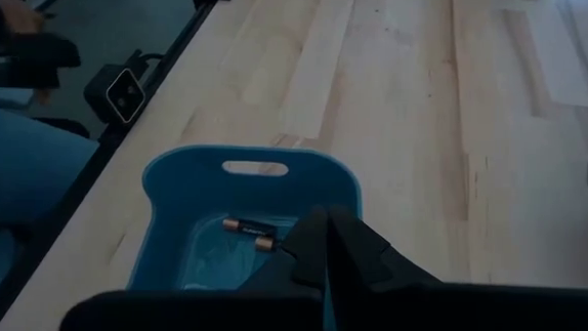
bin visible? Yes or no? Yes.
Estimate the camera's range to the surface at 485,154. 12.7 inches.
